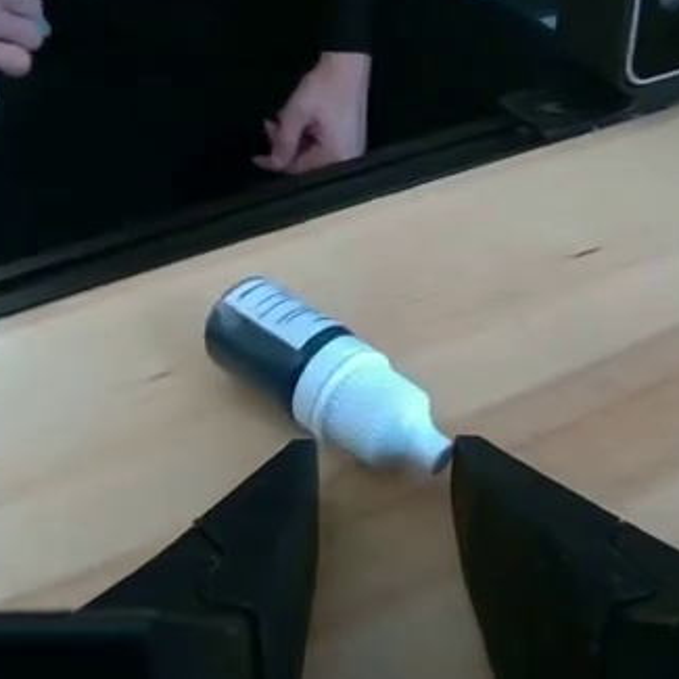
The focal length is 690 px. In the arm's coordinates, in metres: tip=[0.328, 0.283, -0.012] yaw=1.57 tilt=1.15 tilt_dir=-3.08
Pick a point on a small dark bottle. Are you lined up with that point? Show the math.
Small dark bottle: at (320, 375)
Going straight down, the gripper lands at: (401, 478)
Error right in the picture ≈ -0.011 m
Error up in the picture ≈ 0.010 m
Picture right, in the arm's axes = (cos(yaw), sin(yaw)) = (cos(1.57), sin(1.57)) = (0.001, 1.000)
Picture up, in the arm's axes = (-sin(yaw), cos(yaw)) = (-1.000, 0.001)
Move = error right × picture right + error up × picture up = -0.011 × (0.001, 1.000) + 0.010 × (-1.000, 0.001) = (-0.010, -0.011) m
New position = tip + move = (0.328, 0.283) + (-0.010, -0.011) = (0.318, 0.272) m
Length of the move = √((-0.010)² + (-0.011)²) = 0.015 m
Lined up (within 0.02 m)? 0.015 < 0.02, so yes
